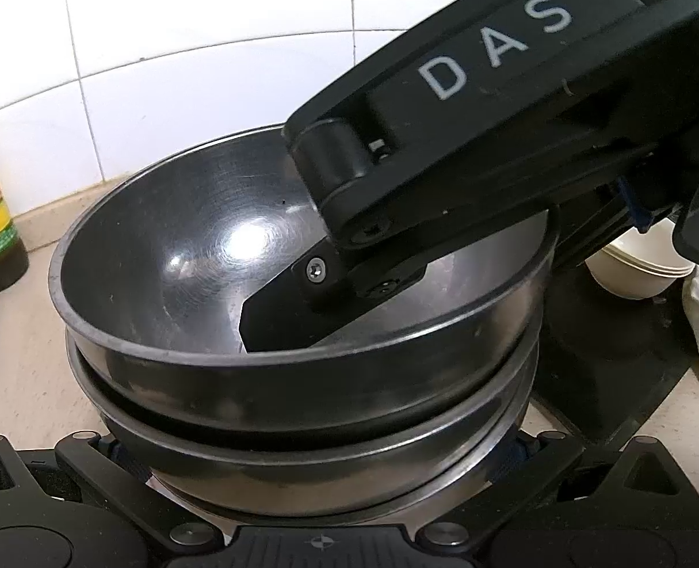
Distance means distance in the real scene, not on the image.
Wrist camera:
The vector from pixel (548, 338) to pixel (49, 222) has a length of 431 mm.
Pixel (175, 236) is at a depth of 147 mm.
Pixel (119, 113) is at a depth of 356 mm.
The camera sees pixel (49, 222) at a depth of 350 mm.
